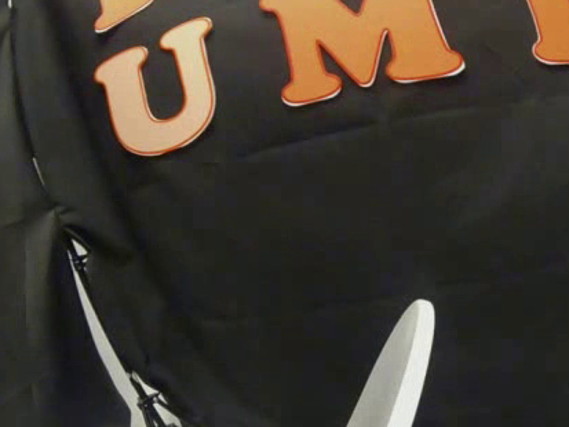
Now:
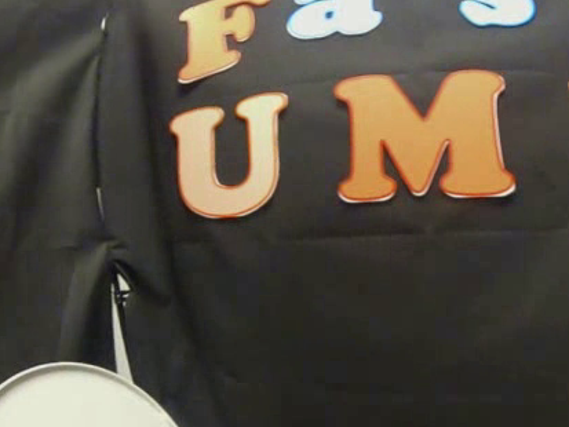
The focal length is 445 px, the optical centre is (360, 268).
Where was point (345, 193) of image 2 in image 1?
[288, 98]
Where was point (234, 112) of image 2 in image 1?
[159, 46]
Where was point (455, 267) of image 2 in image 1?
[418, 154]
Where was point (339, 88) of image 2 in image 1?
[264, 1]
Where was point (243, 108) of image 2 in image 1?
[166, 40]
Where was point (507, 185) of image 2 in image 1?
[456, 64]
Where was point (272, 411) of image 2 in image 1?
[261, 345]
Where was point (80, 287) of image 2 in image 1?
[35, 261]
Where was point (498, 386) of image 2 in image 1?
[490, 273]
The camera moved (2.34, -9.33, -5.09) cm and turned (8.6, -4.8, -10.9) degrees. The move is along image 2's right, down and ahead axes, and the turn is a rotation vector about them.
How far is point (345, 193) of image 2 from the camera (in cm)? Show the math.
Match in image 1: (288, 98)
Lens distortion: too large to triangulate
Estimated depth ≈ 96.1 cm
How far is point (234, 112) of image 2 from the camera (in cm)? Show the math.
Match in image 1: (159, 46)
Lens distortion: too large to triangulate
Estimated depth ≈ 103.0 cm
